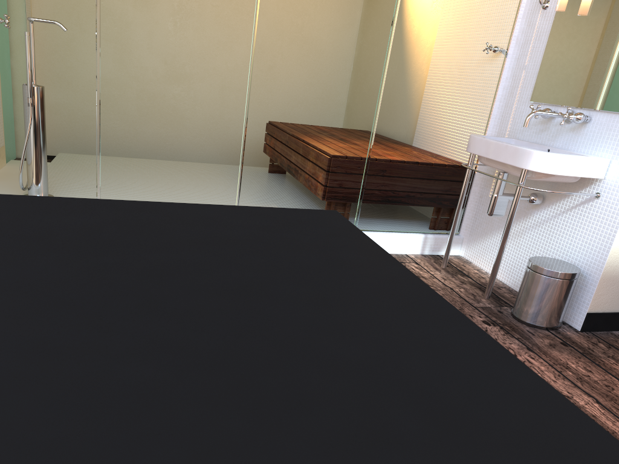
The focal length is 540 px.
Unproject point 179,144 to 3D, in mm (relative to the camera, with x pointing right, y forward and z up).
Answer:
(-637, 2620, 532)

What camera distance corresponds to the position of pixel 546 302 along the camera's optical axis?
7.64 feet

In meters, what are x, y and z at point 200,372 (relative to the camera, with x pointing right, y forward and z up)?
(-0.06, 0.30, -0.07)

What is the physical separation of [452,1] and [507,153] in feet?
3.03

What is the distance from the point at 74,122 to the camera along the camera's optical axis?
2457 mm

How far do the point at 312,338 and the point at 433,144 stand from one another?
9.22 ft

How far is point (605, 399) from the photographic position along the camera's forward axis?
73.6 inches

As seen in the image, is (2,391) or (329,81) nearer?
(2,391)

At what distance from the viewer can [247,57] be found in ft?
8.42

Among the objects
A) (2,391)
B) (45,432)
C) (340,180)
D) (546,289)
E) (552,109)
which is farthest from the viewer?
(340,180)

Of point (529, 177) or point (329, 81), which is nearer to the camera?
point (529, 177)

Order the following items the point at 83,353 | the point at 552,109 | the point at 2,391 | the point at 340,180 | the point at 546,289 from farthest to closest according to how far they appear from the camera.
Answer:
1. the point at 340,180
2. the point at 552,109
3. the point at 546,289
4. the point at 83,353
5. the point at 2,391

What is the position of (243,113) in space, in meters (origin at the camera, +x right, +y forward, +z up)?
(-0.32, 2.65, 0.69)

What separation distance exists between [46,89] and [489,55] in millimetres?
2228

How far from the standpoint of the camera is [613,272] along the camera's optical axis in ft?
7.59

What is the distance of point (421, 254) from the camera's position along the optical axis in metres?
3.23

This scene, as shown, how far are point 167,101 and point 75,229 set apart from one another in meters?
2.20

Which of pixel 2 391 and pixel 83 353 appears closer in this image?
pixel 2 391

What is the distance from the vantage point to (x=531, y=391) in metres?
0.32

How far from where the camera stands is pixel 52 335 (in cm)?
32

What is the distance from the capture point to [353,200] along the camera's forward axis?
9.81 feet

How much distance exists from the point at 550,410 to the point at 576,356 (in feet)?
6.92

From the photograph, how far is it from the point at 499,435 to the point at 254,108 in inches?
100
